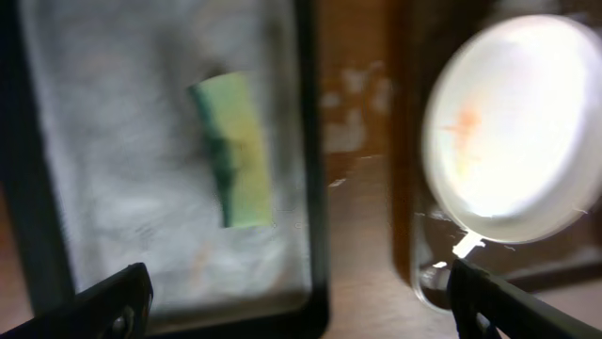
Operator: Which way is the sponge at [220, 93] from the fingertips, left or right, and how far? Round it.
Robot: It comes to 5 cm left.
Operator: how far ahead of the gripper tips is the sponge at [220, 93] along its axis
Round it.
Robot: Estimated 10 cm.
